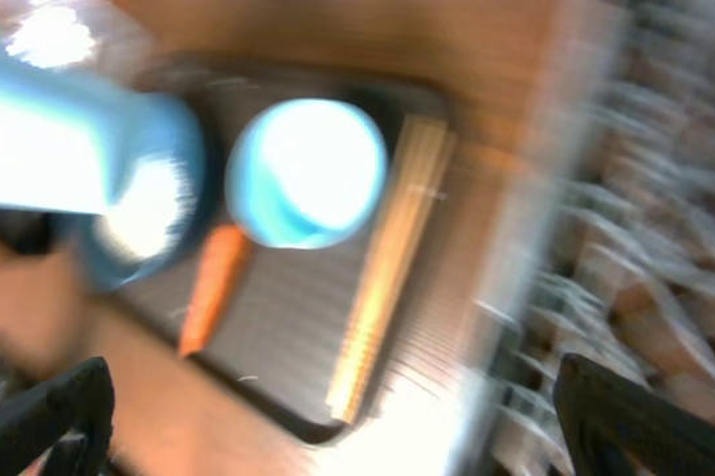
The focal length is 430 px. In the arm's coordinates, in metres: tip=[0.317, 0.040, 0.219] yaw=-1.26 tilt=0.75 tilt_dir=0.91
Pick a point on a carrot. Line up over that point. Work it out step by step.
Carrot: pixel (227, 243)
Spot straight below the gripper: (493, 338)
Offset right in the picture ≈ -0.223 m
Offset up in the picture ≈ 0.077 m
Picture right, in the arm's axes = (cos(yaw), sin(yaw)) = (cos(-1.26), sin(-1.26)) = (0.306, -0.952)
Picture up, in the arm's axes = (-sin(yaw), cos(yaw)) = (0.952, 0.306)
Move = offset right * picture right + offset up * picture up = -0.223 * (0.306, -0.952) + 0.077 * (0.952, 0.306) = (0.005, 0.236) m
Target = tip + move = (0.317, 0.040) + (0.005, 0.236) = (0.322, 0.276) m
Distance to move = sqrt(0.005^2 + 0.236^2) = 0.236 m
Lined up to begin with (within 0.02 m)? 0.236 >= 0.02, so no
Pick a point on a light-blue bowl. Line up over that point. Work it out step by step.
Light-blue bowl: pixel (306, 173)
Spot straight below the gripper: (493, 338)
Offset right in the picture ≈ -0.142 m
Offset up in the picture ≈ 0.132 m
Picture right, in the arm's axes = (cos(yaw), sin(yaw)) = (cos(-1.26), sin(-1.26)) = (0.306, -0.952)
Picture up, in the arm's axes = (-sin(yaw), cos(yaw)) = (0.952, 0.306)
Move = offset right * picture right + offset up * picture up = -0.142 * (0.306, -0.952) + 0.132 * (0.952, 0.306) = (0.082, 0.176) m
Target = tip + move = (0.317, 0.040) + (0.082, 0.176) = (0.399, 0.216) m
Distance to move = sqrt(0.082^2 + 0.176^2) = 0.194 m
Lined up to begin with (within 0.02 m)? 0.194 >= 0.02, so no
